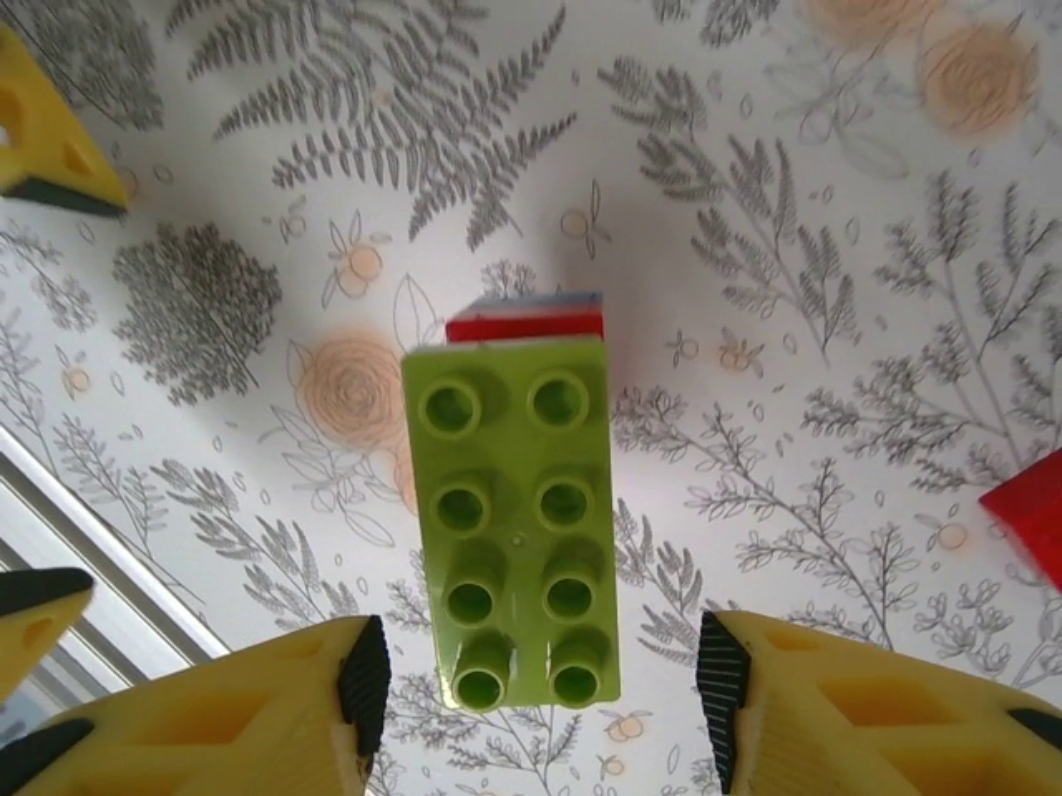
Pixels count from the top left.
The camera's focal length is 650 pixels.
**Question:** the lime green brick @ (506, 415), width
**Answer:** 32 mm

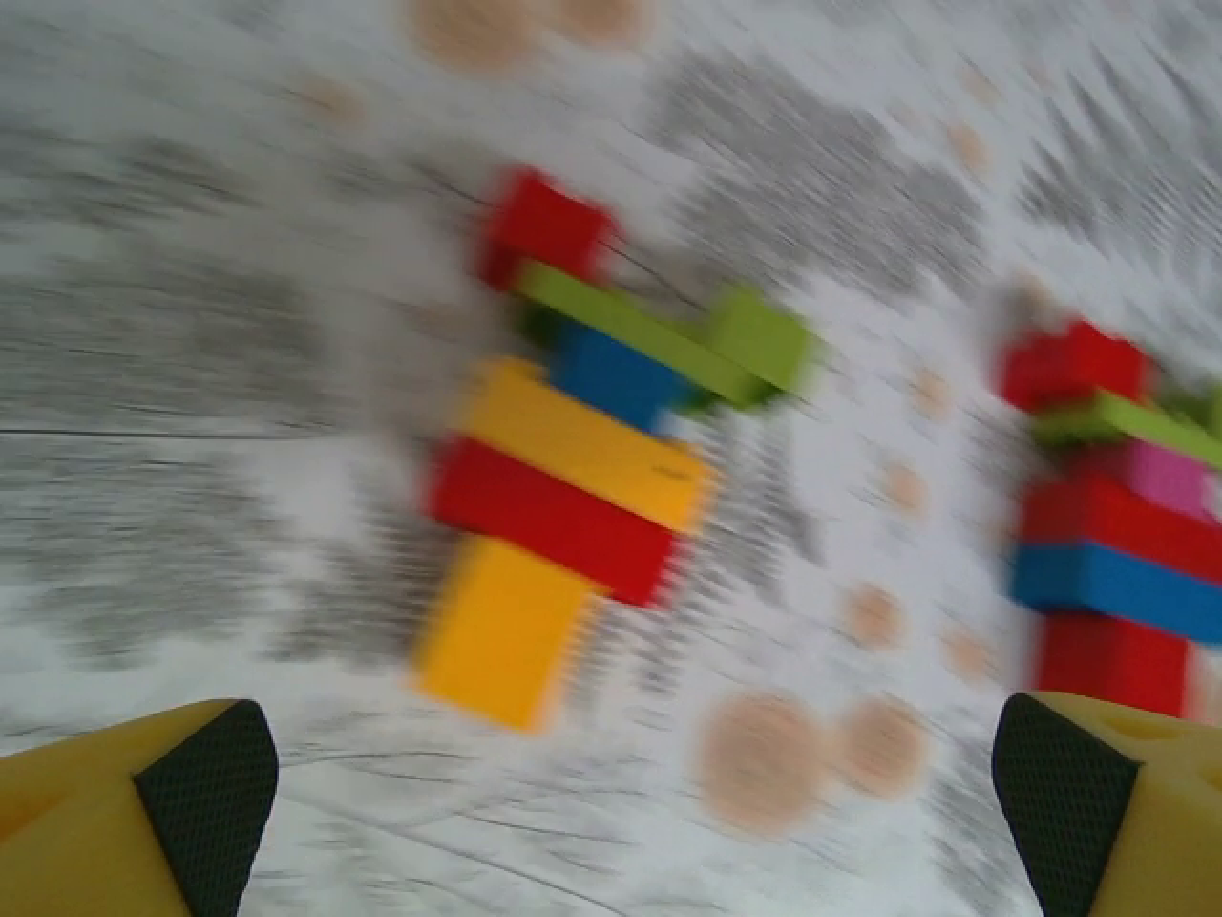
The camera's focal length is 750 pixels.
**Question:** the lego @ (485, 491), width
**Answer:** 18 mm

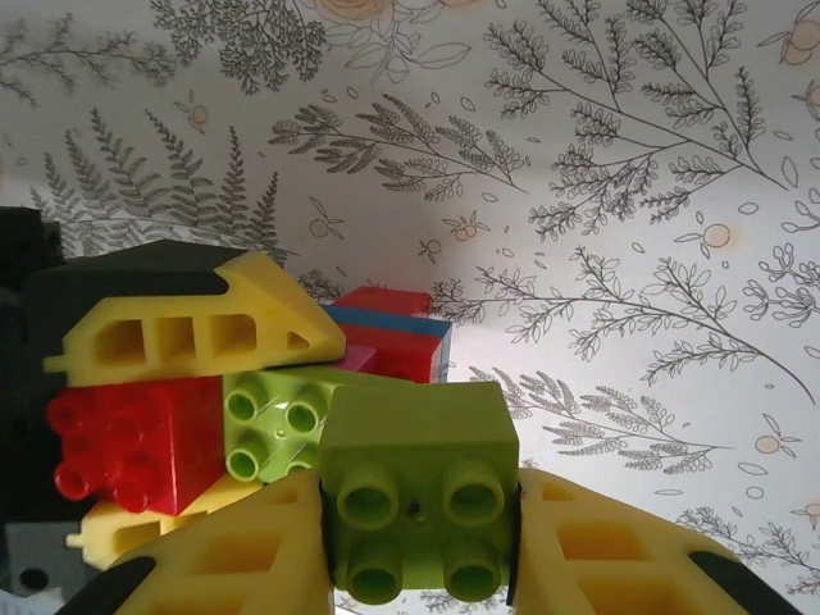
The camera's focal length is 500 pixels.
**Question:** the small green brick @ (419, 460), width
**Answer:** 31 mm

